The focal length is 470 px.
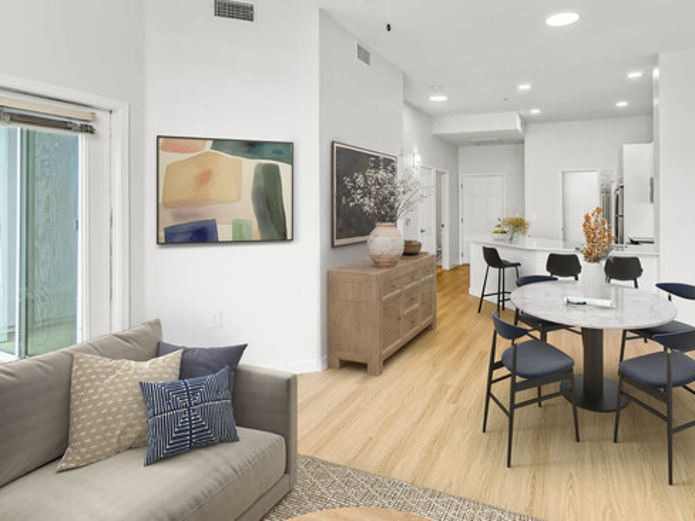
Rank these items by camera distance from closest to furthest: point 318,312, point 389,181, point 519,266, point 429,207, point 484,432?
point 484,432
point 318,312
point 389,181
point 519,266
point 429,207

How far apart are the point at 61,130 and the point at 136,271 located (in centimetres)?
100

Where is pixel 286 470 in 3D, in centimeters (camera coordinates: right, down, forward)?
(-27, 95, 215)

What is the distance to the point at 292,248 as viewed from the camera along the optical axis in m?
3.83

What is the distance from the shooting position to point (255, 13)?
11.8 ft

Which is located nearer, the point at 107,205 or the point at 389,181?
the point at 107,205

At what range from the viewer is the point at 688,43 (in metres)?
4.16

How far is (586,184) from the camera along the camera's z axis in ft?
26.7

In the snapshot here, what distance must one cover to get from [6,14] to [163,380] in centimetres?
211

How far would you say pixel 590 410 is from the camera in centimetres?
295

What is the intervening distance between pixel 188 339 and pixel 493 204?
7.49 meters

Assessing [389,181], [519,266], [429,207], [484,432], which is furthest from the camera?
[429,207]

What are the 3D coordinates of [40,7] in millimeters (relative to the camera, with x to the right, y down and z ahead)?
(-1681, -1392, 2727)

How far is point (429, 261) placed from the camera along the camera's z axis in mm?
4953

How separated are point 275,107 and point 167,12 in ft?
3.09

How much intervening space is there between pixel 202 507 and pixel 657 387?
2173 millimetres

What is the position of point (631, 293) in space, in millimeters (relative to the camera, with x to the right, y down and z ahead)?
(1982, 233, 3153)

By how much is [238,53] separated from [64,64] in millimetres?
1172

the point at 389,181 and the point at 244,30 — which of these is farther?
the point at 389,181

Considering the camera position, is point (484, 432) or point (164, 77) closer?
point (484, 432)

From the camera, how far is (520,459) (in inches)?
96.5

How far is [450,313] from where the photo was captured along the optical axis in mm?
5930

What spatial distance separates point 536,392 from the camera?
132 inches
